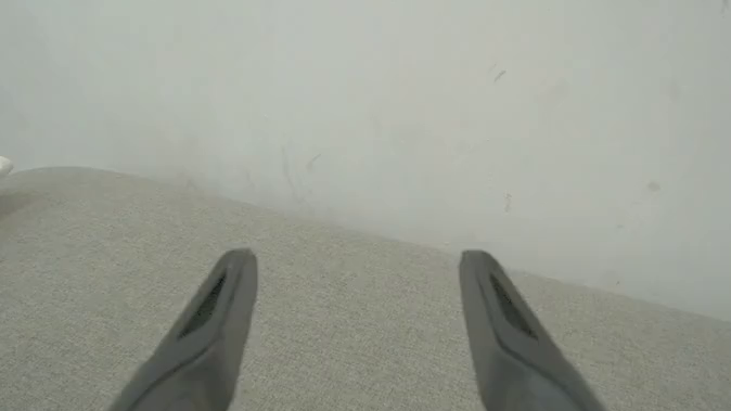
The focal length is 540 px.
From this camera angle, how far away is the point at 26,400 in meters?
0.272

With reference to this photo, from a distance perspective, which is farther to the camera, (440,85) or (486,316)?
(440,85)

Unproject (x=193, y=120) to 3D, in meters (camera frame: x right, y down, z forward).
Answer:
(-0.217, -0.108, 0.686)

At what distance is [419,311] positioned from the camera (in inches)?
13.52

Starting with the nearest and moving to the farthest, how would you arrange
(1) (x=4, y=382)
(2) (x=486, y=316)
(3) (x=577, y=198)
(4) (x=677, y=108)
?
1. (2) (x=486, y=316)
2. (1) (x=4, y=382)
3. (4) (x=677, y=108)
4. (3) (x=577, y=198)

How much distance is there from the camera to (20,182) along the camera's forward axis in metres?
0.559

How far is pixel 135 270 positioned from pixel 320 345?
0.537 ft

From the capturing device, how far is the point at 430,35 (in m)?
0.512

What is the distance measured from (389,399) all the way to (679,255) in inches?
14.22

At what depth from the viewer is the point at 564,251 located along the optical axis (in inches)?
21.25

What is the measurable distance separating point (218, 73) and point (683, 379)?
21.81 inches

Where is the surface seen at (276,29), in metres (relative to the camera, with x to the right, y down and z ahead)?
(-0.095, -0.187, 0.581)

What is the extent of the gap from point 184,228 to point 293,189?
0.731 feet

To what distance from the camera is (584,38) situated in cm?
45.7

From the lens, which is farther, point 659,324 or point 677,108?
point 677,108

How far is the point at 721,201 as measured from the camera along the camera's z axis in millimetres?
458

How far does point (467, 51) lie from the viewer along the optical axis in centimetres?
50.2

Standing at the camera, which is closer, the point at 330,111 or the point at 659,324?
the point at 659,324

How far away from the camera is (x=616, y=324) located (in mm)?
338

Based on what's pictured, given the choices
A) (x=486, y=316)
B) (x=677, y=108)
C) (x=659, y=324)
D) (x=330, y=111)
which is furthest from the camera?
(x=330, y=111)

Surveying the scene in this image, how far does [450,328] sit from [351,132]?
12.29 inches

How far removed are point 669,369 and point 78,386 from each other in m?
0.330

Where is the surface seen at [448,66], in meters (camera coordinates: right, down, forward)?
(0.080, -0.132, 0.516)
